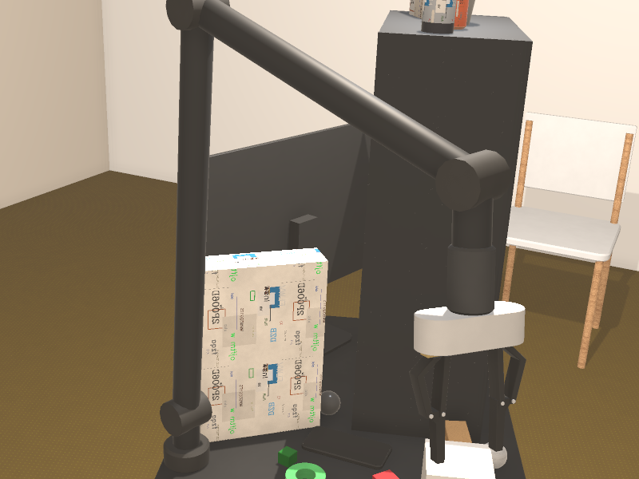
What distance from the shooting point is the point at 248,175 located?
1.474 metres

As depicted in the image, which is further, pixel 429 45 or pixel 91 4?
pixel 91 4

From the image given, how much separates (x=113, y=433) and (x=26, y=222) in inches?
81.61

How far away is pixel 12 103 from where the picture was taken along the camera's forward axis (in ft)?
14.462

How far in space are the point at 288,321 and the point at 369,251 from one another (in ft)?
0.574

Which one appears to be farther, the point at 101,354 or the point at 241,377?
the point at 101,354

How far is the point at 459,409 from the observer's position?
138.7 centimetres

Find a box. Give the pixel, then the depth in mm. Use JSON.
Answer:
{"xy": [263, 342], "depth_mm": 1339}

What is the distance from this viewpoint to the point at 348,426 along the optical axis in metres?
1.437

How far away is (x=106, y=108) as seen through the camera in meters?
5.119

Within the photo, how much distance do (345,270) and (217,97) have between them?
10.355ft

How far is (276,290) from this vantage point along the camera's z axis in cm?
131.4

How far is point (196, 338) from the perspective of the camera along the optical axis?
122.4 cm

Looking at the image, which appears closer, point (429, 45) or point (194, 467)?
point (429, 45)

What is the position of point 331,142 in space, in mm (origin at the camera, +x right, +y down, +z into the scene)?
(25, -193, 1638)

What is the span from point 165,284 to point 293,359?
7.696 feet

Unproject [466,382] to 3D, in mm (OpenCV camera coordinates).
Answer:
(245, 237, 1368)

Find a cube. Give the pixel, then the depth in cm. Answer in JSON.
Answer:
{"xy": [287, 457], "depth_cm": 131.2}

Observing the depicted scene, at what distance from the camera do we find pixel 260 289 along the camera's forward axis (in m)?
1.304
